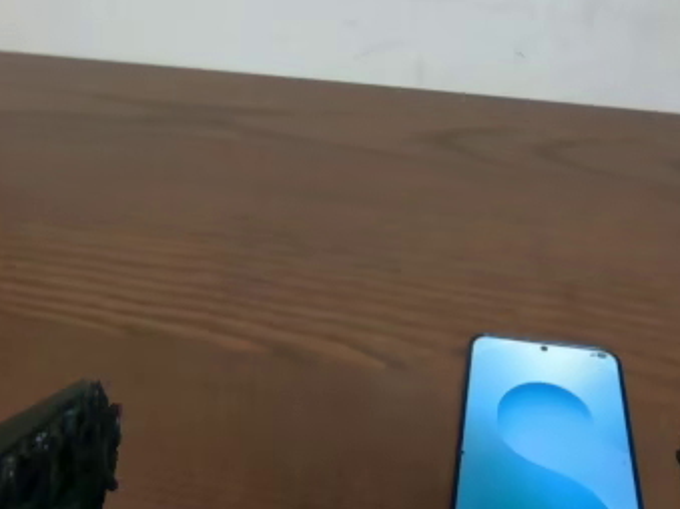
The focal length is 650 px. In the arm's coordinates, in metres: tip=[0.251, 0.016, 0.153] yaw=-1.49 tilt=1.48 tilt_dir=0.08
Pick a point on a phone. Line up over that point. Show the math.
Phone: pixel (546, 465)
Where the gripper would land: below the picture
Gap right in the picture ≈ 0.068 m
Gap up in the picture ≈ 0.107 m
Picture right, in the arm's axes = (cos(yaw), sin(yaw)) = (cos(-1.49), sin(-1.49)) = (0.081, -0.997)
Picture up, in the arm's axes = (-sin(yaw), cos(yaw)) = (0.997, 0.081)
Move = gap right × picture right + gap up × picture up = 0.068 × (0.081, -0.997) + 0.107 × (0.997, 0.081) = (0.112, -0.059) m
Target = tip + move = (0.251, 0.016) + (0.112, -0.059) = (0.363, -0.043) m
Distance to move = √(0.112² + (-0.059)²) = 0.127 m
Lined up already (within 0.02 m)? 0.127 ≥ 0.02, so no
